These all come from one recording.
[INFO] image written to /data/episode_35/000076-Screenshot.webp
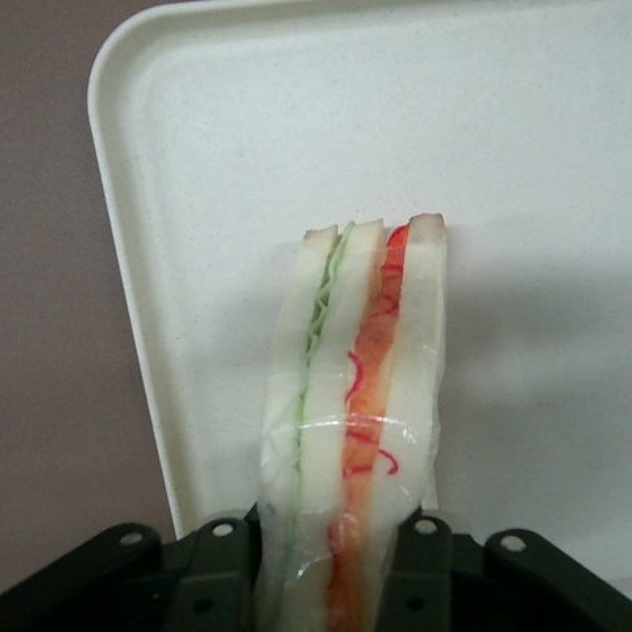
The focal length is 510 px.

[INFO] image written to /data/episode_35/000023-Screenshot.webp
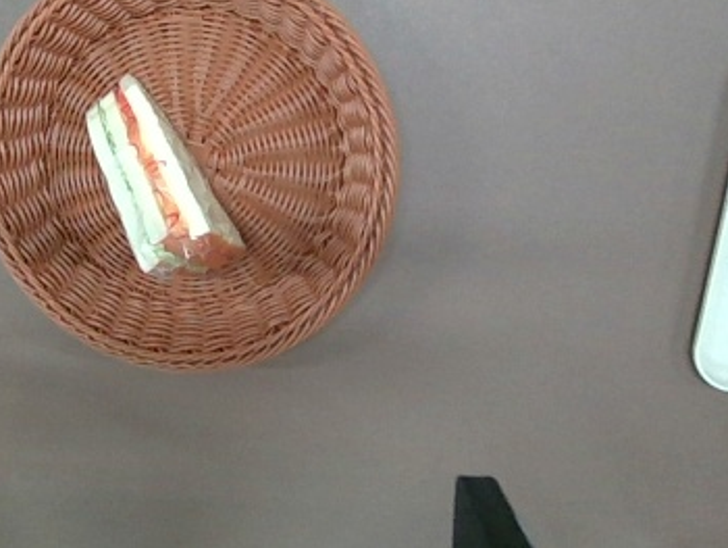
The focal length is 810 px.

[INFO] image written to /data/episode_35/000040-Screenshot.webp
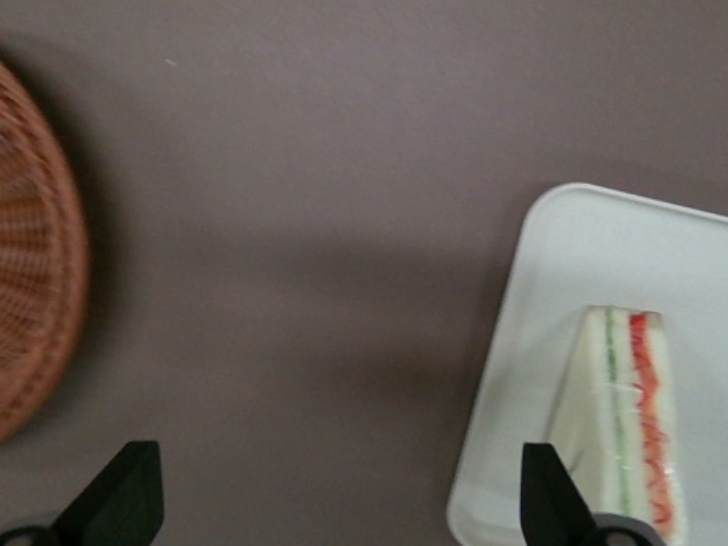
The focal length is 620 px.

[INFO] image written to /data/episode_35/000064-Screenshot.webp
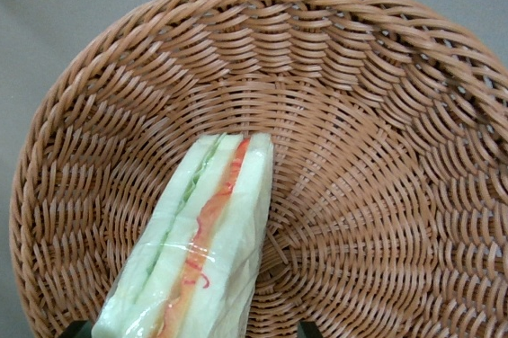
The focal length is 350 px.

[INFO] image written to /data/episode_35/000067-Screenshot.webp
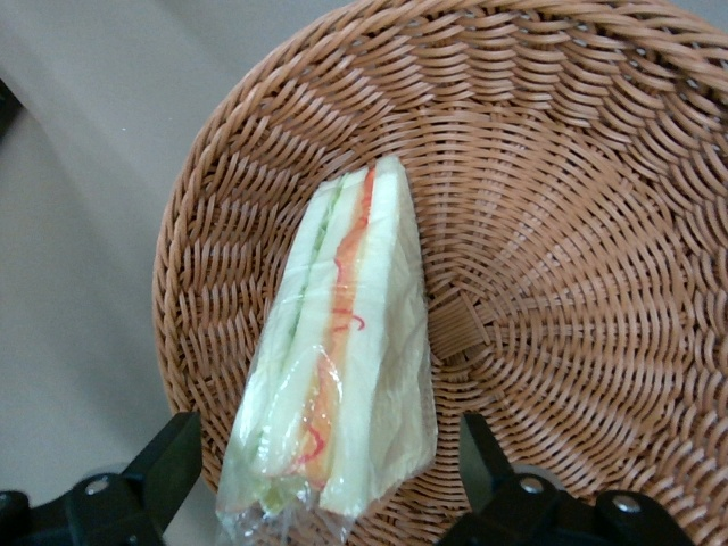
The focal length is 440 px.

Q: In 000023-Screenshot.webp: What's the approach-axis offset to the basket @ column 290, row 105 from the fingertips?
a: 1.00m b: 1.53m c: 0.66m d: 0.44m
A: d
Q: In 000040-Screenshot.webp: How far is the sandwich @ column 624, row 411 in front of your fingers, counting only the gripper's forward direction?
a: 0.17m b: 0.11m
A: a
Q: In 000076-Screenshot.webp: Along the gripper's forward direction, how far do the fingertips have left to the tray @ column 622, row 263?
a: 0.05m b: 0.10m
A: a
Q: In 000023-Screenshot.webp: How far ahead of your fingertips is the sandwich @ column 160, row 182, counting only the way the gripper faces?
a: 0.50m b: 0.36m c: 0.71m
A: b
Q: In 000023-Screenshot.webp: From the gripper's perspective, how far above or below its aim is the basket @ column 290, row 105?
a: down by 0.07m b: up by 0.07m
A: b
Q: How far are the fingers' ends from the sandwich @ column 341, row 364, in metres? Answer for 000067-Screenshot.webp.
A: 0.03m
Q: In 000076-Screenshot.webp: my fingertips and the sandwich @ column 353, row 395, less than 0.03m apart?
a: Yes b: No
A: b
